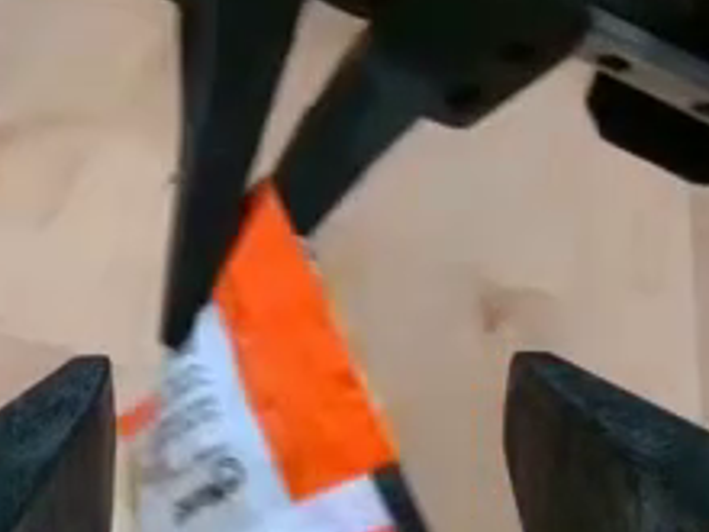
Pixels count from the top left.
Can you tell me which is farther away, the surface at (20, 78) or the surface at (211, 375)?

the surface at (20, 78)

The surface at (439, 153) — depth? Answer in cm.

approx. 43.8 cm

Depth of the surface at (240, 207) from the viewer? Answer in cm.

approx. 16.5 cm

How far is the surface at (153, 114) from me, looking through this camera? Answer in cm.

approx. 42.7 cm

Distance, the surface at (594, 404) to the surface at (20, 78)? Answer in cm.

approx. 38.4 cm

checking depth order, the surface at (401, 440) or the surface at (594, 404) nearer the camera?

the surface at (594, 404)

What is the direct line distance between the surface at (240, 207) and the surface at (439, 153)? Answer in cm.

approx. 28.1 cm

